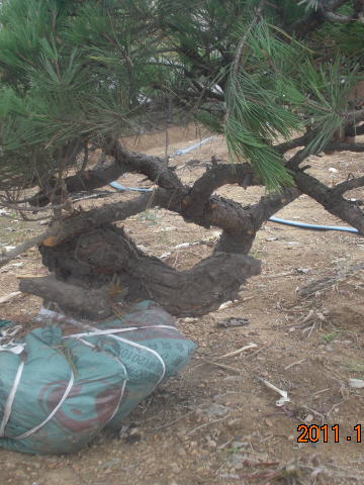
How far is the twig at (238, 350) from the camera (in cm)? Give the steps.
Edge pixels: (219, 358), (257, 344)
True size ≈ 10.9 cm
Size in pixels = √((257 - 219)² + (358 - 344)²) = 40 px
Focal length ≈ 710 px
Distance = focal length × true size / size in pixels = 710 × 10.9 / 40 = 193.5 cm
